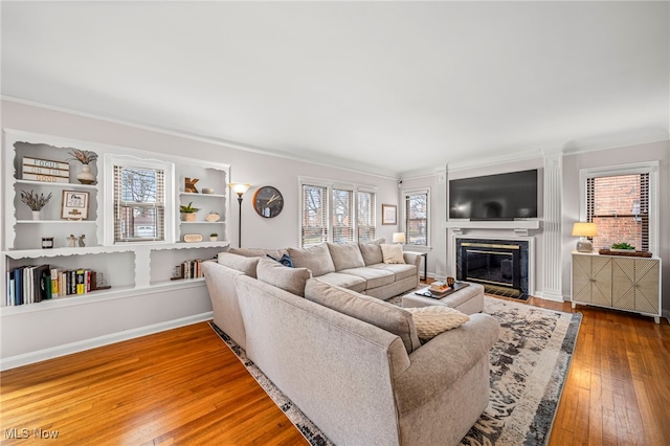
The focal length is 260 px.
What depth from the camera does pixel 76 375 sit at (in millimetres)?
2338

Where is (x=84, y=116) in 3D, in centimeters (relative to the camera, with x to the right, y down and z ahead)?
(-272, -115, 287)

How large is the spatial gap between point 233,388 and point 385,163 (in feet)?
15.9

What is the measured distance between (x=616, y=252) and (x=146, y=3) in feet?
18.9

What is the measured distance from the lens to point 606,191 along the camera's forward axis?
4062mm

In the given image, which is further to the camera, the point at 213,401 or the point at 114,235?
the point at 114,235

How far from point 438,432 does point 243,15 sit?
2577mm

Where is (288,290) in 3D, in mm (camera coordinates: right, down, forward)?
(-342, 496, 1941)

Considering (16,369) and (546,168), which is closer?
(16,369)

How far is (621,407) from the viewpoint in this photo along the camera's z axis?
1880mm

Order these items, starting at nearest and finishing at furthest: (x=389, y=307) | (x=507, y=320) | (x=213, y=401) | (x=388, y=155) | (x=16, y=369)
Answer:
(x=389, y=307)
(x=213, y=401)
(x=16, y=369)
(x=507, y=320)
(x=388, y=155)

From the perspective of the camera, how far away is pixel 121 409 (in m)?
1.91

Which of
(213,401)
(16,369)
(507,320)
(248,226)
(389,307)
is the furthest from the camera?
(248,226)

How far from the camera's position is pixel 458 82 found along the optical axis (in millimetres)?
2375

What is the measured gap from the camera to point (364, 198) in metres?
6.04

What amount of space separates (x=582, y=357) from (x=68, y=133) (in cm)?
568

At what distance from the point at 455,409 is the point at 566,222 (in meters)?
4.39

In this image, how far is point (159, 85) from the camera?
2400 millimetres

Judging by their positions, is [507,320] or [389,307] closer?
[389,307]

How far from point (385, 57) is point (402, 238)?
449cm

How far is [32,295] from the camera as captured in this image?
2.56 m

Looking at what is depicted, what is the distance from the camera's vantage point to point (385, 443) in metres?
1.19

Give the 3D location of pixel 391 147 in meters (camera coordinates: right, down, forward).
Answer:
(0.95, -1.28, 4.46)
